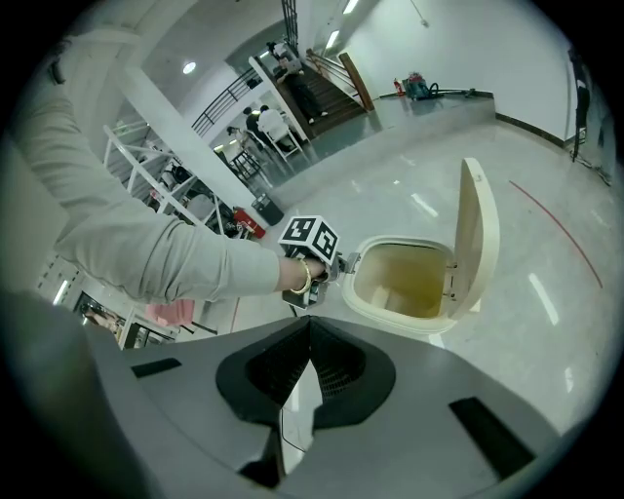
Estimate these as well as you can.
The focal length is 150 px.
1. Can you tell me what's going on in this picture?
In a fisheye view of a large indoor space, a person's arm in a pale sleeve holds a device topped with a marker cube beside an open cream-coloured bin, with stairs and seated people in the background.
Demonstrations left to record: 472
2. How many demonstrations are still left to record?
472 demonstrations
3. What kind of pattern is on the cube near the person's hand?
Black and white square markers
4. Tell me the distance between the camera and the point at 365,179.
Approx. 128.5 cm.
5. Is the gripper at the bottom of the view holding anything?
No, it looks empty
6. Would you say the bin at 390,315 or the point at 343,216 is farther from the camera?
The point at 343,216.
